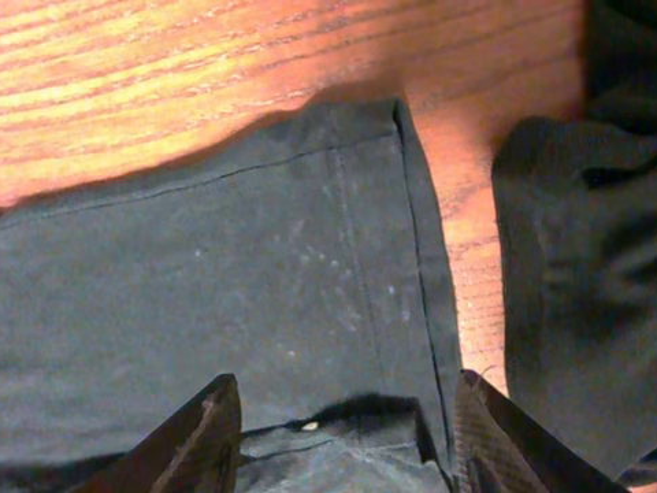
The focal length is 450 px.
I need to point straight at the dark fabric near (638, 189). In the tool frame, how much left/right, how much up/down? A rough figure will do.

8cm right, 4cm up.

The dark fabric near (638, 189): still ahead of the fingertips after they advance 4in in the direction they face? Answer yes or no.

No.

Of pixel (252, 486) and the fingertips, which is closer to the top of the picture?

The fingertips.

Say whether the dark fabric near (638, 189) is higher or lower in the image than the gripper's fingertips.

Higher.

